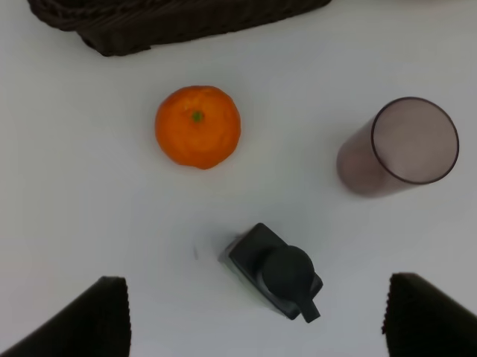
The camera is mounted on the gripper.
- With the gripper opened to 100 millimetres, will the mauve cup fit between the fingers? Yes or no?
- yes
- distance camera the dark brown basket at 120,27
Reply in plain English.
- Maybe 355 millimetres.
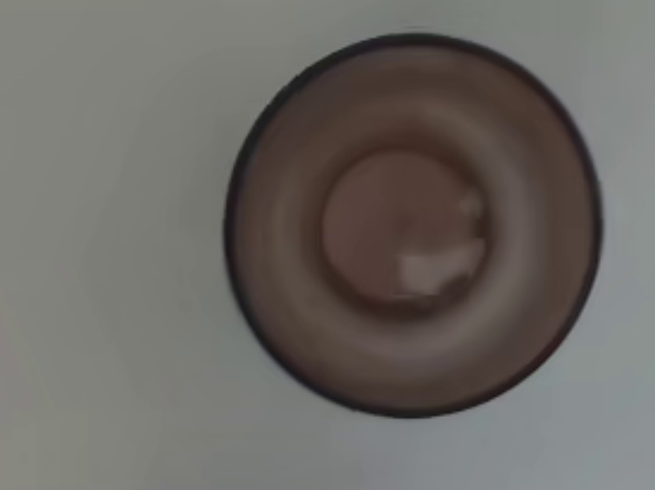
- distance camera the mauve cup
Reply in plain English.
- Maybe 353 millimetres.
